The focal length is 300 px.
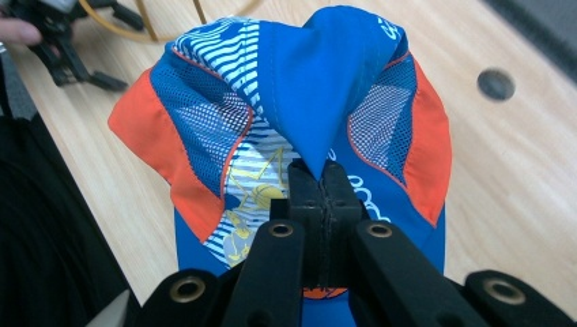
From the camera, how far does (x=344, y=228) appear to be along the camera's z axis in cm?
8.0

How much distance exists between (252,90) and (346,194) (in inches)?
1.92

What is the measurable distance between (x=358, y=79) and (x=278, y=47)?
0.034m

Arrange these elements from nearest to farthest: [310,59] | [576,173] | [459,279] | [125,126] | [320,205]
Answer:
1. [320,205]
2. [310,59]
3. [125,126]
4. [459,279]
5. [576,173]

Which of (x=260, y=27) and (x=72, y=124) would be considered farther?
(x=72, y=124)

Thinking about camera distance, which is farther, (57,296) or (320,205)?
(57,296)

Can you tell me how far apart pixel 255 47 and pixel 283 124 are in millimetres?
36

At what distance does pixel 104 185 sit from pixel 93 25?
9.24 inches

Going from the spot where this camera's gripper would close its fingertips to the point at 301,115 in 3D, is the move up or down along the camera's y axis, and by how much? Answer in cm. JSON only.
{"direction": "up", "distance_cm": 2.4}

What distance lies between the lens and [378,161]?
0.449ft

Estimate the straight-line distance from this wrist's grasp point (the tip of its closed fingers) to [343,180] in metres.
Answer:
0.019

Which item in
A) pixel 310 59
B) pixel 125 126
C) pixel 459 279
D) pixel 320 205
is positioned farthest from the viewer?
pixel 459 279

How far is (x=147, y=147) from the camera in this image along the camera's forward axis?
0.150m

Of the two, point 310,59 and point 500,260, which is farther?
point 500,260

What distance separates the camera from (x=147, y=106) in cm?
13.8

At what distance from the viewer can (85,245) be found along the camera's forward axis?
1.233 feet

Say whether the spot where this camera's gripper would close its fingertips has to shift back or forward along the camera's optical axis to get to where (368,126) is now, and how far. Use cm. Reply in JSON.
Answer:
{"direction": "forward", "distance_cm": 2.6}

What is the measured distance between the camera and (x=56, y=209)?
38.7 cm

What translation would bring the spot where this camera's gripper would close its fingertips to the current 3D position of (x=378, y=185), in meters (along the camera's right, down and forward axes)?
(0.032, 0.004, 0.020)

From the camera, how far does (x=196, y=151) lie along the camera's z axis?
13.2cm

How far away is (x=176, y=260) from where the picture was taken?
0.324 meters

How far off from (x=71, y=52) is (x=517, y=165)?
546 millimetres

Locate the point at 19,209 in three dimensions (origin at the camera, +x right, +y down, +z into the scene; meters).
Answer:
(-0.324, 0.055, 0.355)

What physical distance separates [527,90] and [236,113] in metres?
0.440

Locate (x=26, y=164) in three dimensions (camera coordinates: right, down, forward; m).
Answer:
(-0.364, 0.001, 0.409)

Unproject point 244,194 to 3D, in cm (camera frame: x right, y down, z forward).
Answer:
(-1.8, 1.3, 12.5)

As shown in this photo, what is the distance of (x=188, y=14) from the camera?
1.383 ft
